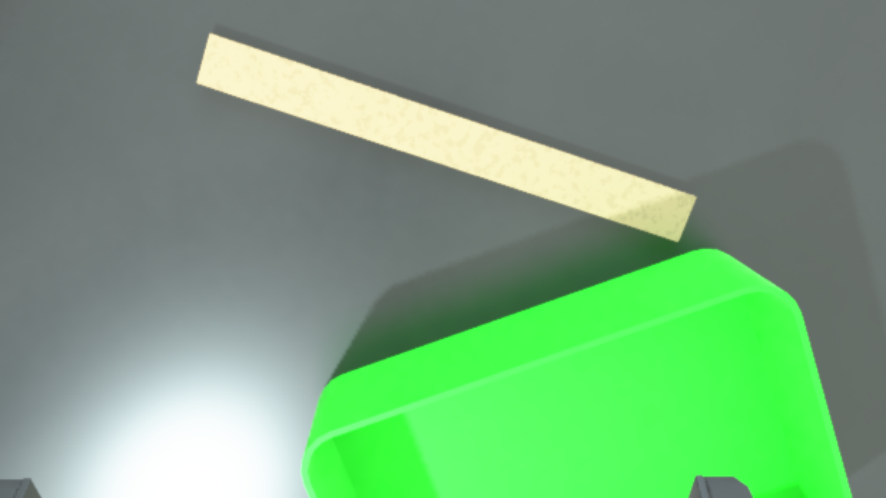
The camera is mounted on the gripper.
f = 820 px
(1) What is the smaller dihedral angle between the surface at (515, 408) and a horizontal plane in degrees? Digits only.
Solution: 0
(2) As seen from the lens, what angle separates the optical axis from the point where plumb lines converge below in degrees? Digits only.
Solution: 14
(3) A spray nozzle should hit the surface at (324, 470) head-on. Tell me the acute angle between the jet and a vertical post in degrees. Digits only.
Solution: 90
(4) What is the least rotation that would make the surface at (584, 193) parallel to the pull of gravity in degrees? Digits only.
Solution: 90
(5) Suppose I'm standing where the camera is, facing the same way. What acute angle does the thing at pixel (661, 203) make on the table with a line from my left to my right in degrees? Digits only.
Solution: 19
